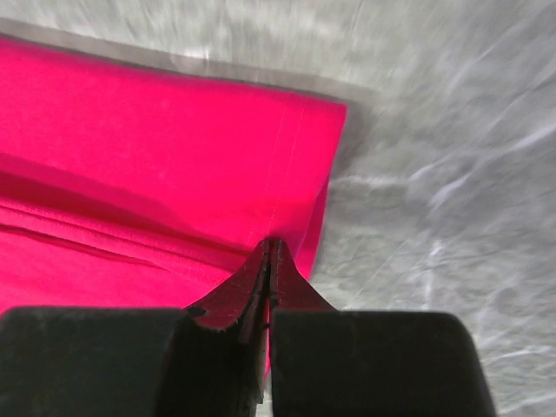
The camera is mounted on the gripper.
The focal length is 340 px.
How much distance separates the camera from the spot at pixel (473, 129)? About 13.8 centimetres from the camera.
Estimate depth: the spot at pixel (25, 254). Its depth is about 19.7 centimetres.
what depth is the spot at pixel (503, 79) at Around 12.6 centimetres.
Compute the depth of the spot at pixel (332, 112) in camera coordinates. That's 13.4 centimetres.
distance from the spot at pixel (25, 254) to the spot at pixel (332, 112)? It's about 19.3 centimetres.
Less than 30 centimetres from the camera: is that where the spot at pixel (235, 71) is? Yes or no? Yes.
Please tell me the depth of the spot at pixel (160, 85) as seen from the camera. Somewhere near 13.8 centimetres.
